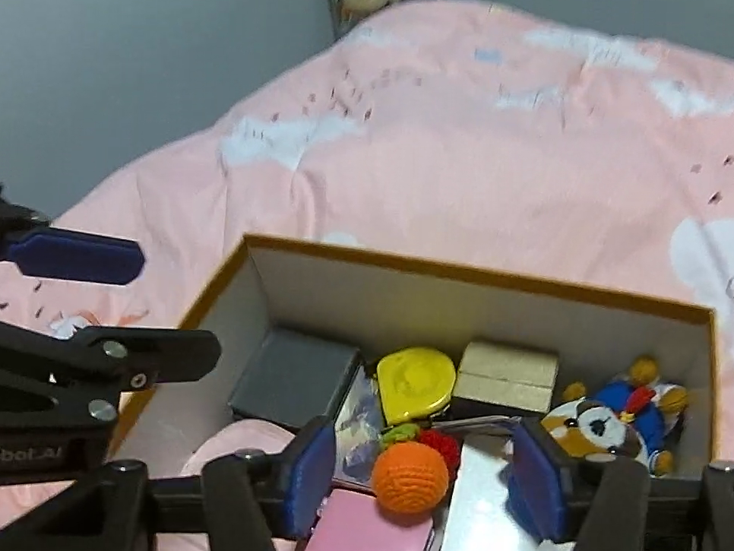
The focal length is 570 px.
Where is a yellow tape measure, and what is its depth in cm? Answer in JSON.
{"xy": [415, 383], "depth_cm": 35.0}
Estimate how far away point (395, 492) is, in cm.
29.9
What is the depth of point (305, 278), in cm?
36.2
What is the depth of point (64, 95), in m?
1.154
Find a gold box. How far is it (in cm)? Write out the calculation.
Pixel: (507, 370)
Edge pixels: (457, 377), (553, 393)
Size in pixels = sqrt((553 - 457)^2 + (393 - 377)^2) = 97 px
Physical size: about 5.7 cm
Depth = focal length * physical size / size in pixels = 570 * 5.7 / 97 = 33.5 cm
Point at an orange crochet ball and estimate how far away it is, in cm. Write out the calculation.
Pixel: (410, 478)
Edge pixels: (374, 494), (447, 469)
Size in pixels = sqrt((447 - 374)^2 + (494 - 469)^2) = 77 px
Physical size: about 4.3 cm
Depth = focal length * physical size / size in pixels = 570 * 4.3 / 77 = 31.8 cm
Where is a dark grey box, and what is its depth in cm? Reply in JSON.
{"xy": [292, 378], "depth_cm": 37.1}
